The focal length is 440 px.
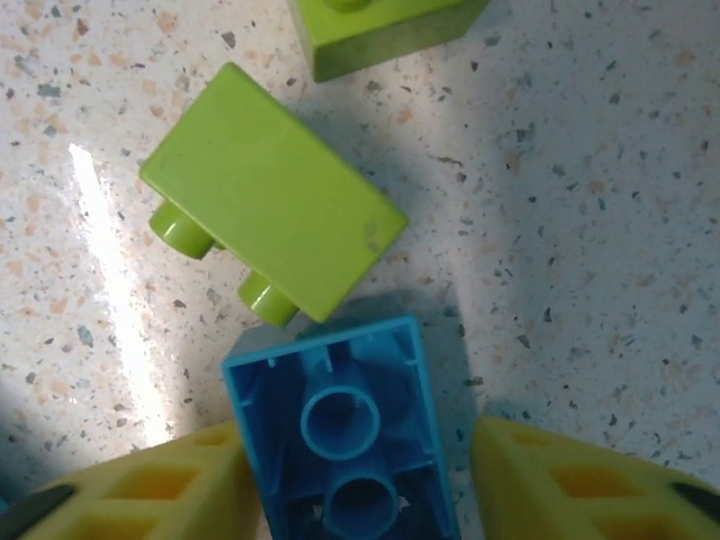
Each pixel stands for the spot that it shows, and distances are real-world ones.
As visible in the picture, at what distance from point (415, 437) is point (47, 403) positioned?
75 millimetres

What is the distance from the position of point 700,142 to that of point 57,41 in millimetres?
131

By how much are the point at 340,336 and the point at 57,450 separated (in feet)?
0.228

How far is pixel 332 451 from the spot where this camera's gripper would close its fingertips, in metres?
0.026

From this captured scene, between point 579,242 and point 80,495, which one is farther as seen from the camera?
point 579,242

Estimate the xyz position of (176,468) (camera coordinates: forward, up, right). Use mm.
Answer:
(70, -31, -30)

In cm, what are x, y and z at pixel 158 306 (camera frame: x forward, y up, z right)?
(8.9, -0.6, -4.1)

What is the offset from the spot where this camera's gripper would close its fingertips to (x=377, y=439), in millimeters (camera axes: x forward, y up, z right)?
(-15, 5, 1)

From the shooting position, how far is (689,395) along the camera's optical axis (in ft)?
0.338

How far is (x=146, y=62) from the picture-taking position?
82 millimetres

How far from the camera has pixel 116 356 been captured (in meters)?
0.089

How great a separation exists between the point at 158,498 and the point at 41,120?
72 millimetres

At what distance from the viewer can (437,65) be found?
88mm

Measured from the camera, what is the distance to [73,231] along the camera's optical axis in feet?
0.280

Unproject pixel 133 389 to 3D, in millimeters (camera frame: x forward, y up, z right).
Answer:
(91, -24, -47)

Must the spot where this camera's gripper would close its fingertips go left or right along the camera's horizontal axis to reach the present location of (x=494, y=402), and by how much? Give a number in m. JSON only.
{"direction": "right", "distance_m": 0.028}

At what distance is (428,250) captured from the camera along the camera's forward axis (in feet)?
0.303

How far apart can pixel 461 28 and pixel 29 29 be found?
80 millimetres

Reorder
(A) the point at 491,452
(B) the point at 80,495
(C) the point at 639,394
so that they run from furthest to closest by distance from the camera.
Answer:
(C) the point at 639,394
(A) the point at 491,452
(B) the point at 80,495

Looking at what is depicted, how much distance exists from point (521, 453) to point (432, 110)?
0.216 feet

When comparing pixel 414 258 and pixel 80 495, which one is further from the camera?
pixel 414 258

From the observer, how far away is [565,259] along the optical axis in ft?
0.314

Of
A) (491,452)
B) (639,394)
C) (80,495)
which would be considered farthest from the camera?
(639,394)

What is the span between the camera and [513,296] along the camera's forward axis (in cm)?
9.6

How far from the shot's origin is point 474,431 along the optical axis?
9.1cm
